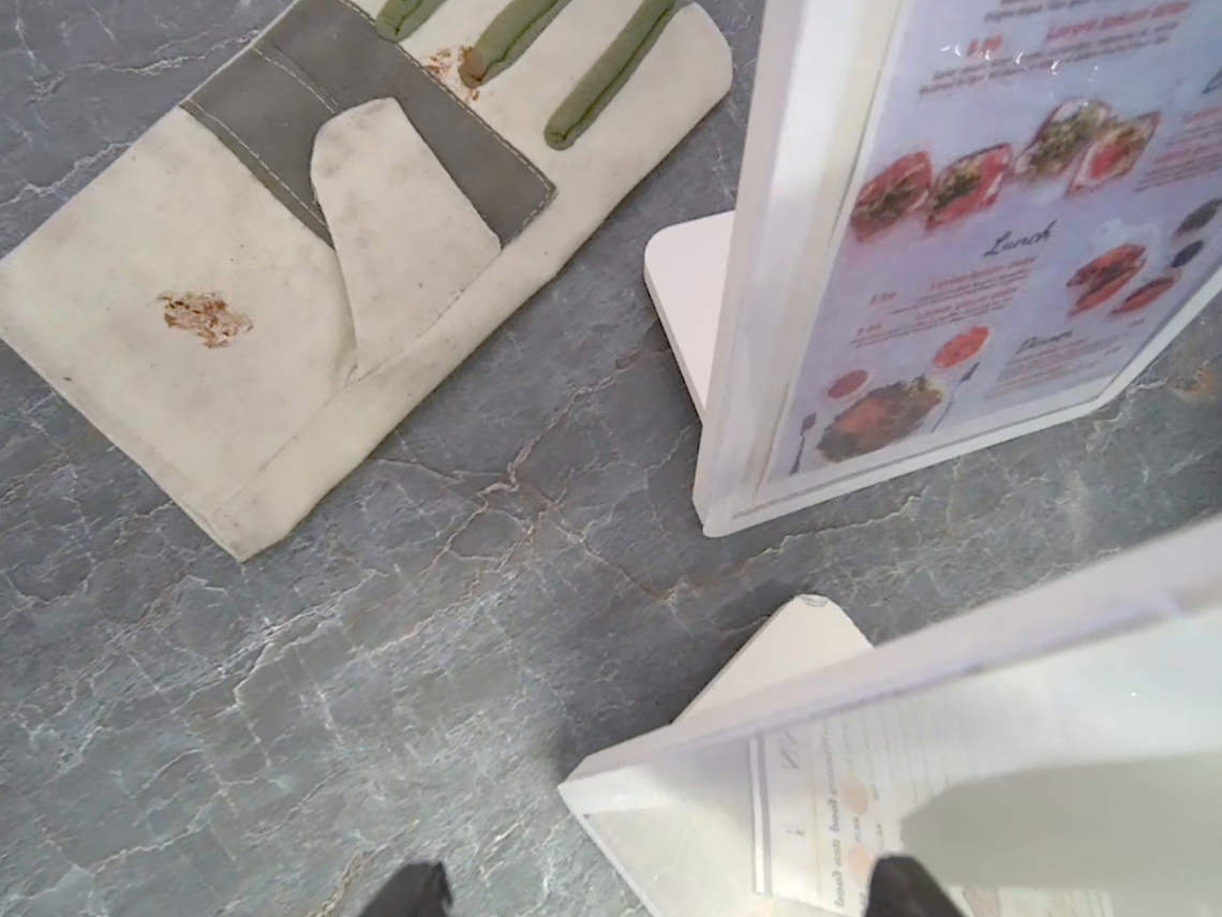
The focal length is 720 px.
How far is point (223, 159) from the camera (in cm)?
25.7
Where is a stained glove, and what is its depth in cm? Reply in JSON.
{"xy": [259, 286], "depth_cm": 25.1}
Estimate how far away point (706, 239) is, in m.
0.268
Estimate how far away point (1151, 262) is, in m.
0.199
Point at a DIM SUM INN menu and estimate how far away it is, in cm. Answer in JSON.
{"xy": [1160, 24], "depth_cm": 12.8}
